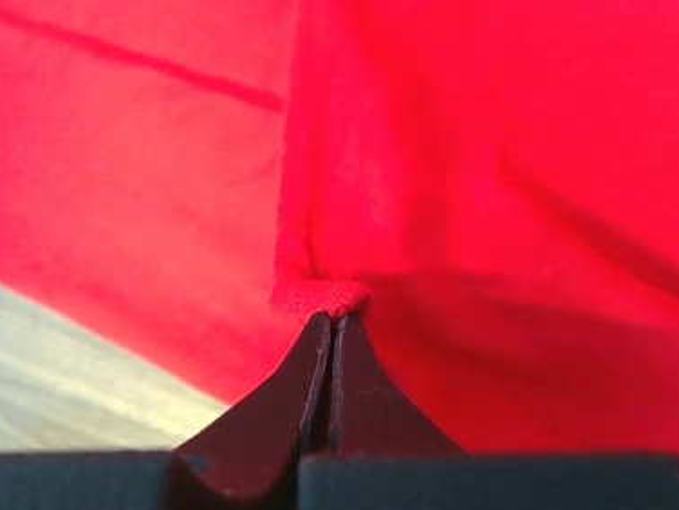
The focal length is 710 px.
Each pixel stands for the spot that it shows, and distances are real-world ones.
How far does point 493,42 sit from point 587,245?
52mm

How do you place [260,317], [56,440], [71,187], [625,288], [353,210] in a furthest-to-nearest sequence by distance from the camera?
[56,440], [71,187], [260,317], [353,210], [625,288]

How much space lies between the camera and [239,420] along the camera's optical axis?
9.2 centimetres

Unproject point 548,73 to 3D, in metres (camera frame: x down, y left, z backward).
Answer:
(-0.041, -0.047, -0.158)

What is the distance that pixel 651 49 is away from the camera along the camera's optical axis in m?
0.147

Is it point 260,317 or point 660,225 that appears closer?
point 660,225

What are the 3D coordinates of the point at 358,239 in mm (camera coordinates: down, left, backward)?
(-4, -5, -169)

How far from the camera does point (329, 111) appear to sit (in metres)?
0.171

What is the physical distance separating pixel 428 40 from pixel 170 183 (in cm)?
12.3

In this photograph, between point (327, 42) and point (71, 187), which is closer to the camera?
point (327, 42)

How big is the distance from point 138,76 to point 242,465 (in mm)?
208

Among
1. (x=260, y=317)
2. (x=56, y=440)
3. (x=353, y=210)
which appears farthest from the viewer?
(x=56, y=440)

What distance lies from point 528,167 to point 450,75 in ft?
0.095

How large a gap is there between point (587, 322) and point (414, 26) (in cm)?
8.0

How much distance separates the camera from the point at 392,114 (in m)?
0.167

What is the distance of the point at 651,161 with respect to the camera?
149mm

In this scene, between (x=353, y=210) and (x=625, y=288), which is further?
(x=353, y=210)

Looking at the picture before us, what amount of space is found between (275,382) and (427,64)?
95 millimetres

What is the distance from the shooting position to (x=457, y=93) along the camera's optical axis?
166mm

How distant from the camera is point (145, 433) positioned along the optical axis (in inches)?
11.99

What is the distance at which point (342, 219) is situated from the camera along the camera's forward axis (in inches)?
6.71

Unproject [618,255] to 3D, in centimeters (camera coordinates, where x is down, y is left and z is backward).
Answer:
(0.0, -6.1, -15.2)

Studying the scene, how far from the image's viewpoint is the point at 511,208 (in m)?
0.158
